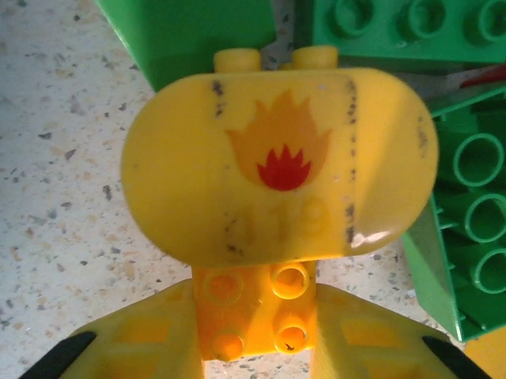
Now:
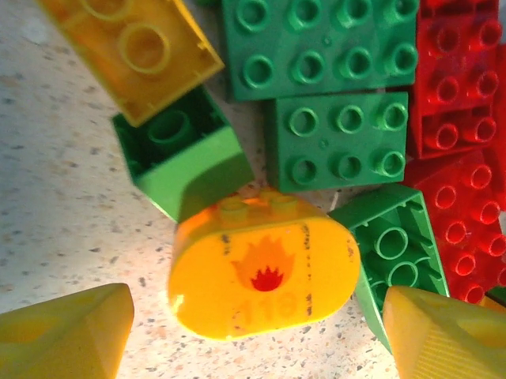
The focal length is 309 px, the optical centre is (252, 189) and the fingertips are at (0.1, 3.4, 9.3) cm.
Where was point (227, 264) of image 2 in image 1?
[219, 134]
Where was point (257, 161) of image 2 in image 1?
[282, 34]
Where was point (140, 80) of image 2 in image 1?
out of view
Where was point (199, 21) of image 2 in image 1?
out of view
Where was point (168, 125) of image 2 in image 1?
out of view
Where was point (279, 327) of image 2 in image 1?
[300, 257]
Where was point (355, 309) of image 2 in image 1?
[400, 278]
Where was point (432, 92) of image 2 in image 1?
out of view
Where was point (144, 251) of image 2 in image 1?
[112, 147]
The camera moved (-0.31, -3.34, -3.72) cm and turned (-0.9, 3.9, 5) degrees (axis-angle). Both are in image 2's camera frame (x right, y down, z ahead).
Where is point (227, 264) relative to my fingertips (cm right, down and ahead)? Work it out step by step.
In image 1: (219, 134)
Lens distortion: small
With the camera's turn undone = (219, 134) rotated by (0.9, -3.9, -5) degrees = (192, 132)
Parallax in y = 132 - 264 = -132 px
Pixels from centre = 132 - 189 = -57 px
Depth = (focal length · move down - pixels from centre · move ahead) / parallax = (309 · (-3.34) - (-57) · (-3.72)) / (-132) = (-1032.06 - 212.04) / (-132) = -1244.1 / (-132) = 9.4 cm
Right of the camera = (x - centre x) · depth / focal length = (227 - 252) · 9.4 / 309 = -0.8 cm
Down from the camera = (y - centre y) · depth / focal length = (264 - 189) · 9.4 / 309 = 2.3 cm
Offset = (right, down, depth) - fingertips = (-0.8, 2.3, 9.4) - (0.1, 3.4, 9.3) = (-0.9, -1.1, 0.1) cm
Between the fingers? maybe
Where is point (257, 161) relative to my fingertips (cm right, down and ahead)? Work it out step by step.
In image 1: (282, 34)
Lens distortion: small
With the camera's turn undone = (282, 34) rotated by (0.9, -3.9, -5) degrees = (247, 27)
Parallax in y = 27 - 161 = -134 px
Pixels from centre = 27 - 189 = -162 px
Depth = (focal length · move down - pixels from centre · move ahead) / parallax = (309 · (-3.34) - (-162) · (-3.72)) / (-134) = (-1032.06 - 602.64) / (-134) = -1634.7 / (-134) = 12.2 cm
Right of the camera = (x - centre x) · depth / focal length = (257 - 252) · 12.2 / 309 = 0.2 cm
Down from the camera = (y - centre y) · depth / focal length = (161 - 189) · 12.2 / 309 = -1.1 cm
Offset = (right, down, depth) - fingertips = (0.2, -1.1, 12.2) - (0.1, 3.4, 9.3) = (0.1, -4.5, 2.9) cm
Between the fingers? no
